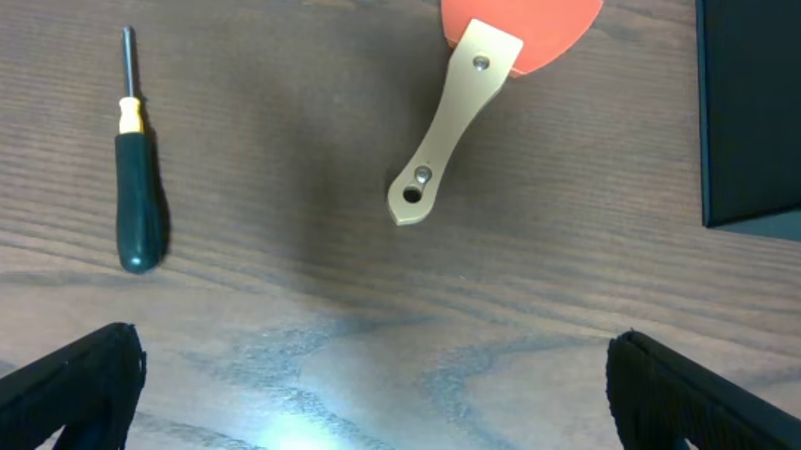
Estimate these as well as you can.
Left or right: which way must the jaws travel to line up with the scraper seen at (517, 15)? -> right
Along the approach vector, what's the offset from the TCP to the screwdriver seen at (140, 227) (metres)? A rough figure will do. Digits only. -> 0.14
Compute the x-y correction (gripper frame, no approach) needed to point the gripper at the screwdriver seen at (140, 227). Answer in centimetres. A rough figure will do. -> left: 12; down: 6
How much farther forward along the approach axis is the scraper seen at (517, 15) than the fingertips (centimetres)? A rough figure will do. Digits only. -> 23
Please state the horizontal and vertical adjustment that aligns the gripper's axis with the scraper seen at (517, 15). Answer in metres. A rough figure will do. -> right: 0.08; up: 0.04
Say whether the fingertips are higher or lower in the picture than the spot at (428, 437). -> higher
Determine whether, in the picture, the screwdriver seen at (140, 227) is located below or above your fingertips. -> above
